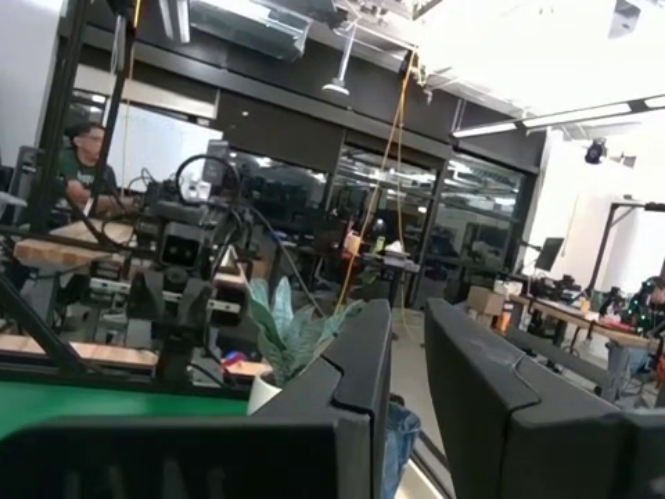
What distance separates the point at (269,72) from the camera?
About 12.2 feet.
Give the depth of the point at (81,246) relative to the camera.
About 5.1 feet.
In the actual world, the point at (142,146) is how far from the point at (561,368)?
About 11.2 feet.
